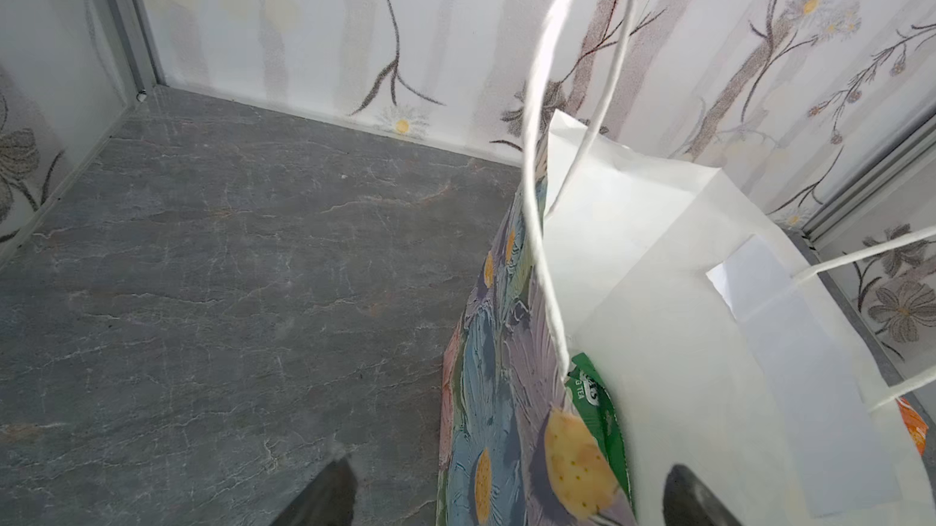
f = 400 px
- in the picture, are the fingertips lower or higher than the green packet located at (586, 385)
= lower
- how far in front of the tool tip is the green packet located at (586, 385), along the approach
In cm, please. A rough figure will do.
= 19
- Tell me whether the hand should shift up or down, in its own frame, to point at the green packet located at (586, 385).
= down
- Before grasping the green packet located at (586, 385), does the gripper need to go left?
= no
